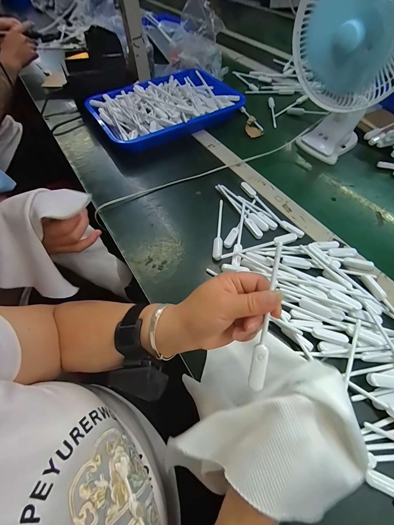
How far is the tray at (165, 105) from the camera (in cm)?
64.7
